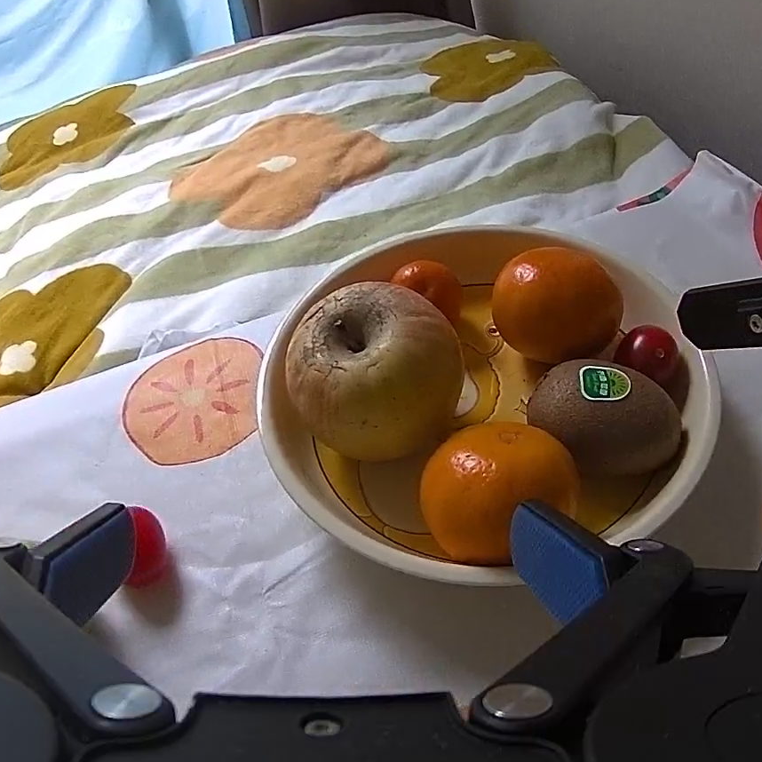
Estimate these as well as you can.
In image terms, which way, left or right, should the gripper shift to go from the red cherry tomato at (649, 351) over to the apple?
left
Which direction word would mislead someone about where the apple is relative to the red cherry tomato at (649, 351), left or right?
right
